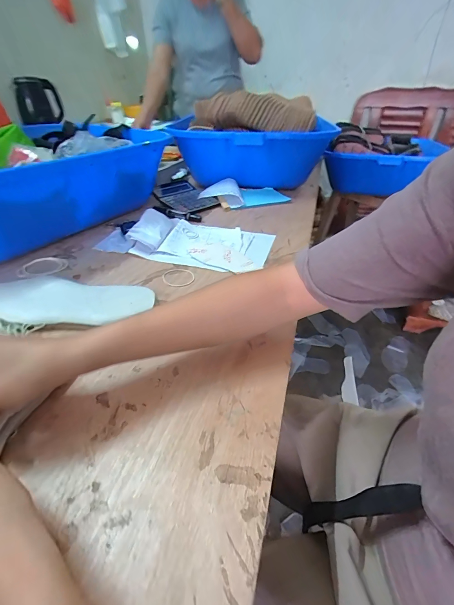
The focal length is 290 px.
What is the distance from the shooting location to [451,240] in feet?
0.732

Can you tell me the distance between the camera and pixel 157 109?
1.454m

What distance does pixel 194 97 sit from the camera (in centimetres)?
150.3

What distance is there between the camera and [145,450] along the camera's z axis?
0.262 meters

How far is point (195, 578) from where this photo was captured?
0.194 m

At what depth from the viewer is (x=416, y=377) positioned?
108.0 centimetres

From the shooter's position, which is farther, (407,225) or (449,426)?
(407,225)

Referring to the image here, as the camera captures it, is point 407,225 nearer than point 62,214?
Yes

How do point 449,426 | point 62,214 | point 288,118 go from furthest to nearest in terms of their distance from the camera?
point 288,118 → point 62,214 → point 449,426

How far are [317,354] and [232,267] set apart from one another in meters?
0.854

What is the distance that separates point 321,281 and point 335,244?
0.044 meters

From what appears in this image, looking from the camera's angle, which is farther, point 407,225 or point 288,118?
point 288,118

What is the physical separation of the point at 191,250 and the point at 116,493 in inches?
16.64

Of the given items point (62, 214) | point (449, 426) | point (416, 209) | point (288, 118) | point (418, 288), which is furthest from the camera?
point (288, 118)

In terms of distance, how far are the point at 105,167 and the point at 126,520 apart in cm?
56.9

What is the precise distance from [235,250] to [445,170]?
385mm

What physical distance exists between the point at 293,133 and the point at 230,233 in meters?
0.359

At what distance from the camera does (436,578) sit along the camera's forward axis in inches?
9.38

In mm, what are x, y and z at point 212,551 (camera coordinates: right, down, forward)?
(-10, 178, 205)

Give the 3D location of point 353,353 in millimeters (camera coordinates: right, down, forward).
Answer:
(533, 214, 1211)

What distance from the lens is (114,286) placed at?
0.453 m

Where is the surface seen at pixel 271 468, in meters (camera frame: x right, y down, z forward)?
(0.039, 0.144, 0.250)

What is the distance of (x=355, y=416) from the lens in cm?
42.9
